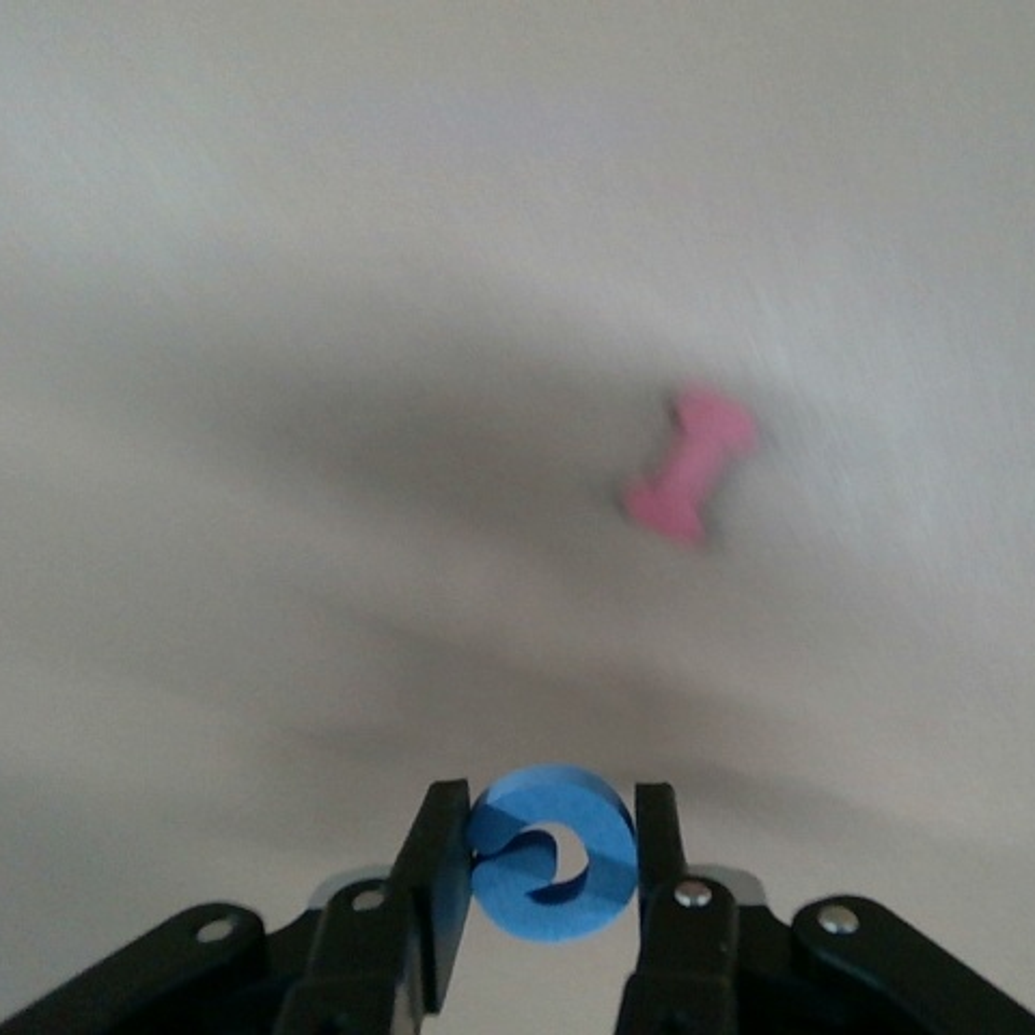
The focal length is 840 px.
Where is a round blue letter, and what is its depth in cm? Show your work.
Position in the image: (548, 857)
Opposite edges: (545, 765), (561, 941)
Span in pixels = sqrt((561 - 545)^2 + (941 - 765)^2) = 177 px
True span: about 3.2 cm
Distance from the camera = focal length * true span / span in pixels = 840 * 3.2 / 177 = 15.2 cm
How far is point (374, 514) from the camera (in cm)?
18.0
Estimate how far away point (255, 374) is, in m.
0.177
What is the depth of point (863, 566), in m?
0.176
